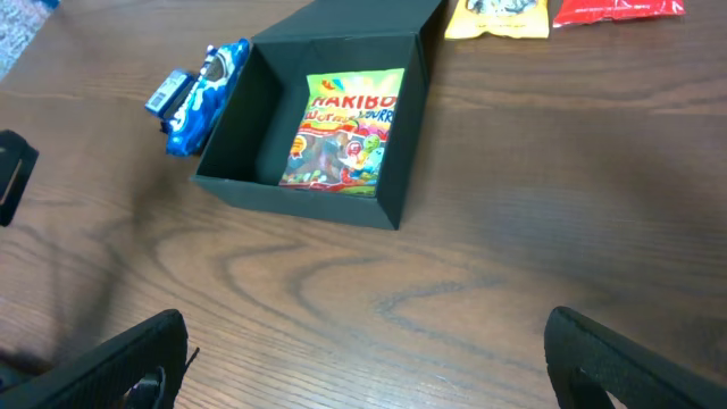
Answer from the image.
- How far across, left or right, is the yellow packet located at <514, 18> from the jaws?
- right: 16.9 centimeters
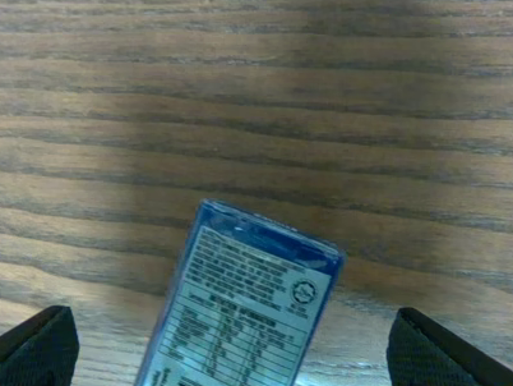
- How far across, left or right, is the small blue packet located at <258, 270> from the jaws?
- right: 0.8 centimeters
